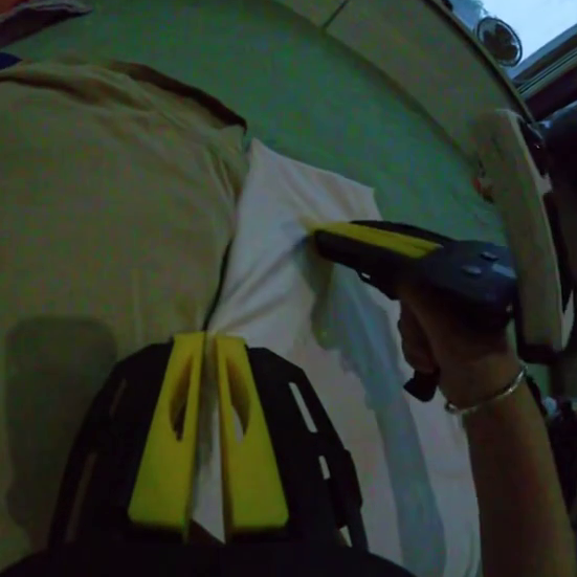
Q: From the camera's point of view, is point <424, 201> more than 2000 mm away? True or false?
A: False
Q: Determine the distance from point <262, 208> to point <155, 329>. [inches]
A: It comes to 7.7 in.
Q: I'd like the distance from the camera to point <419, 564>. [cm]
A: Point <419, 564> sits about 28.3 cm away.
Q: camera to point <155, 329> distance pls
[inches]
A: Around 7.2 in.
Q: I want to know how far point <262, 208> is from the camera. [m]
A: Roughly 0.330 m from the viewpoint.
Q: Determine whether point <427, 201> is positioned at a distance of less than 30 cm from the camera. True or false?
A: False
